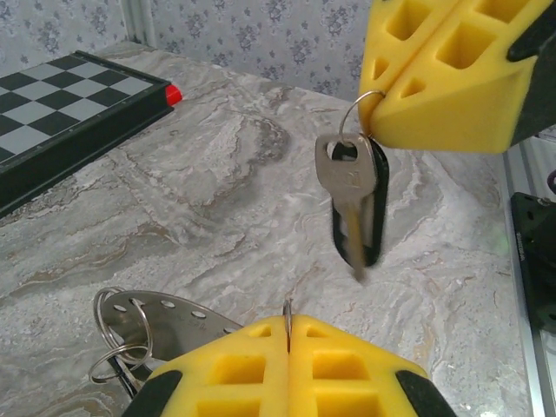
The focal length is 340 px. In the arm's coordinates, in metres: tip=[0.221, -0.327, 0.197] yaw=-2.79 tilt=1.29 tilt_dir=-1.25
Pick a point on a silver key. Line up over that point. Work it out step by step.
Silver key: pixel (346, 187)
Where the gripper would land: below the picture
Error right in the picture ≈ 0.016 m
Error up in the picture ≈ 0.039 m
Picture right, in the arm's axes = (cos(yaw), sin(yaw)) = (cos(-2.79), sin(-2.79)) = (-0.939, -0.344)
Picture up, in the arm's axes = (-sin(yaw), cos(yaw)) = (0.344, -0.939)
Move = error right · picture right + error up · picture up = 0.016 · (-0.939, -0.344) + 0.039 · (0.344, -0.939) = (-0.002, -0.042) m
Target = tip + move = (0.221, -0.327) + (-0.002, -0.042) = (0.219, -0.369) m
Length of the move = √((-0.002)² + (-0.042)²) = 0.042 m
Lined up already (within 0.02 m)? 0.042 ≥ 0.02, so no
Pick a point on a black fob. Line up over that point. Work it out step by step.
Black fob: pixel (378, 217)
Where the gripper would land: below the picture
Error right in the picture ≈ 0.027 m
Error up in the picture ≈ 0.033 m
Picture right, in the arm's axes = (cos(yaw), sin(yaw)) = (cos(-2.79), sin(-2.79)) = (-0.939, -0.344)
Picture up, in the arm's axes = (-sin(yaw), cos(yaw)) = (0.344, -0.939)
Move = error right · picture right + error up · picture up = 0.027 · (-0.939, -0.344) + 0.033 · (0.344, -0.939) = (-0.014, -0.040) m
Target = tip + move = (0.221, -0.327) + (-0.014, -0.040) = (0.207, -0.367) m
Length of the move = √((-0.014)² + (-0.040)²) = 0.042 m
Lined up already (within 0.02 m)? 0.042 ≥ 0.02, so no
